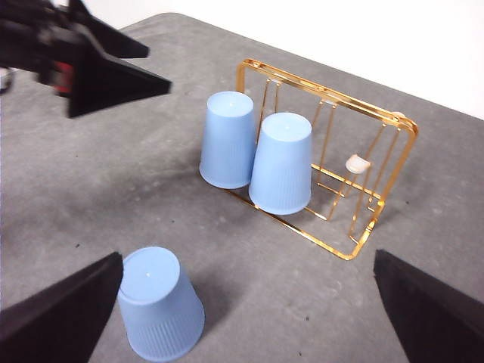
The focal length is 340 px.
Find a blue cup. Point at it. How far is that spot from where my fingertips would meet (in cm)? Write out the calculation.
Where the fingertips would meet: pixel (250, 262), depth ≈ 12.3 cm
Blue cup: pixel (229, 134), depth ≈ 40.7 cm
Forward = object depth − fingertip depth = 40.7 − 12.3 = 28.4 cm
Right of the fingertips ≈ -2.3 cm
Down from the fingertips ≈ -8.5 cm
Straight-line distance = √(forward² + right² + down²) = √(28.4² + (-2.3)² + (-8.5)²) = 29.7 cm
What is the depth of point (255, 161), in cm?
41.3
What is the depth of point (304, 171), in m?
0.405
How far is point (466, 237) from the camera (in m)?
0.461
